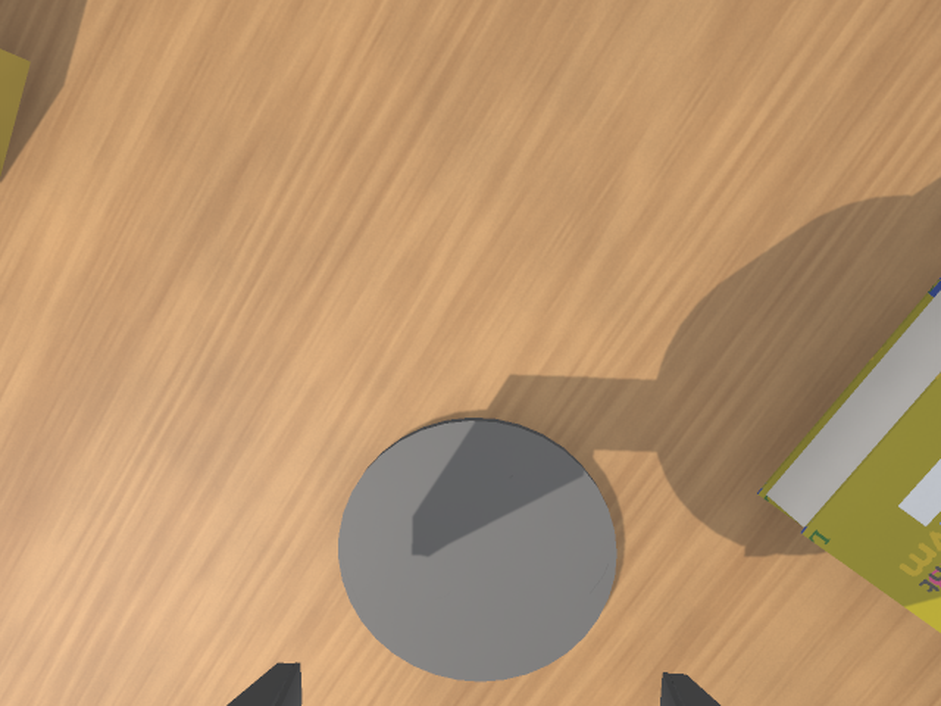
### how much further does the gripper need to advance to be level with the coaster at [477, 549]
3.8 centimetres

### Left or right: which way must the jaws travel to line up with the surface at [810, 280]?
right

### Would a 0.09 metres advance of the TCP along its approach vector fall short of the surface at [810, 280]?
no

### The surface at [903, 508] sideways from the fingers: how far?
11.2 centimetres right

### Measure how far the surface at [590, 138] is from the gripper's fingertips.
15.4 centimetres

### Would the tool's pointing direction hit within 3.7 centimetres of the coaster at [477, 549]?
yes

